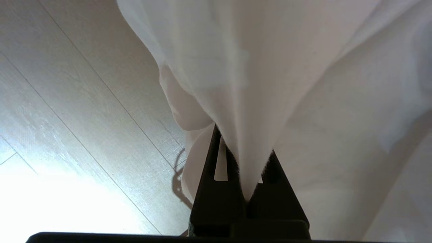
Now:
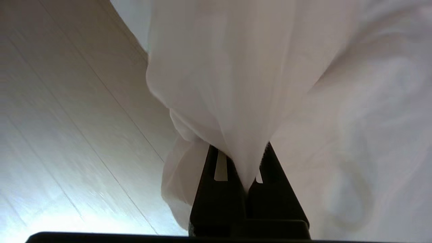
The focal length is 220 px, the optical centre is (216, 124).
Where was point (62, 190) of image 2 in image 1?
[13, 148]
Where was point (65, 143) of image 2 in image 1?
[8, 92]
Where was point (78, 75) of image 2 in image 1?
out of view
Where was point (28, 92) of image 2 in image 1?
out of view
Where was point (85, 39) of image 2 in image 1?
out of view
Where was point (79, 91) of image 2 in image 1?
[15, 22]
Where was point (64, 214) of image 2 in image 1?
[19, 175]
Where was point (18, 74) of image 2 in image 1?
out of view
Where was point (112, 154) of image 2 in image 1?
[71, 109]
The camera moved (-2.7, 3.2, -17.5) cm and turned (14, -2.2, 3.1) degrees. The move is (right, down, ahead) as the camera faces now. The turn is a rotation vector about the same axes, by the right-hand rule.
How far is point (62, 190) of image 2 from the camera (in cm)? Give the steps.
Match in image 1: (13, 148)
Lens distortion: small
Without the rotation = (13, 148) rotated by (-14, 2.2, -3.1) degrees = (19, 215)
Shift in x = 19 - 62 = -43 px
Pixels from centre = 19 - 216 = -197 px
Depth = (focal length * move right - pixels from centre * move ahead) / shift = (220 * (-2.7) - (-197) * (-17.5)) / (-43) = (-594 - 3447.5) / (-43) = -4041.5 / (-43) = 94.0 cm
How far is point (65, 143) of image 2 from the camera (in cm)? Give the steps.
Match in image 1: (8, 92)
Lens distortion: small
Without the rotation = (8, 92) rotated by (-14, 2.2, -3.1) degrees = (23, 157)
Shift in x = 23 - 65 = -42 px
Pixels from centre = 23 - 216 = -193 px
Depth = (focal length * move right - pixels from centre * move ahead) / shift = (220 * (-2.7) - (-193) * (-17.5)) / (-42) = (-594 - 3377.5) / (-42) = -3971.5 / (-42) = 94.6 cm
